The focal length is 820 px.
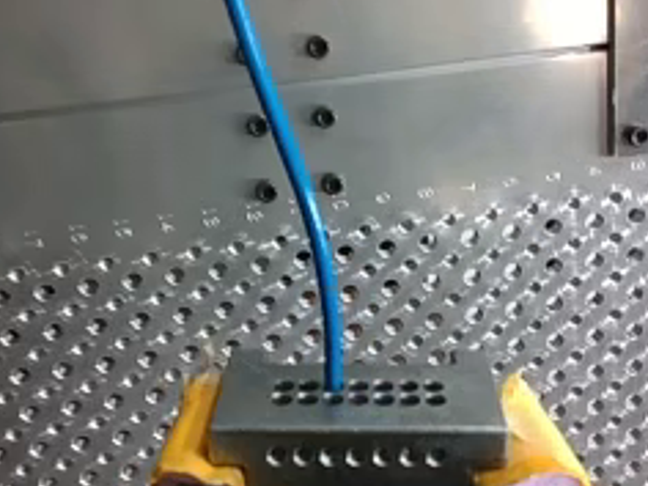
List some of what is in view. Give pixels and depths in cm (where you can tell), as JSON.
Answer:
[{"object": "connector", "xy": [358, 410], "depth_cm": 11.7}, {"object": "blue cable", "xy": [292, 166]}]

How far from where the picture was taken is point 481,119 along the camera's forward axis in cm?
37.7

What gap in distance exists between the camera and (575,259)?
39.8 cm

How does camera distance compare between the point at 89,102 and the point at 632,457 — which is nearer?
the point at 89,102

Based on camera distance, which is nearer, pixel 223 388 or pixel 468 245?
pixel 223 388

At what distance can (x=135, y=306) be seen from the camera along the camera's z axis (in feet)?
1.282

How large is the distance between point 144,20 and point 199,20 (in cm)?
2.3

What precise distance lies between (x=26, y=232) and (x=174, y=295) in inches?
2.80

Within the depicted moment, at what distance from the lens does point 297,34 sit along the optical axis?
14.23 inches

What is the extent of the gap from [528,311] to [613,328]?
45 millimetres

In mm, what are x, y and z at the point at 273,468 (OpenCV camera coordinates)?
(-7, 32, 116)

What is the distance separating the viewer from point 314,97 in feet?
1.212

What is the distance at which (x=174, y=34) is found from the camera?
35.9 cm

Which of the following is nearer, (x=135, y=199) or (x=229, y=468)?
(x=229, y=468)

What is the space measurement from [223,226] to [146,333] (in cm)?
6.5

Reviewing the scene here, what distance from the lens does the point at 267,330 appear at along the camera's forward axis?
0.399 metres

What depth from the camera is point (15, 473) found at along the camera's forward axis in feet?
1.348

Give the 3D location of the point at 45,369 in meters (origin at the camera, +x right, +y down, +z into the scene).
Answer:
(-0.133, 0.060, 0.396)
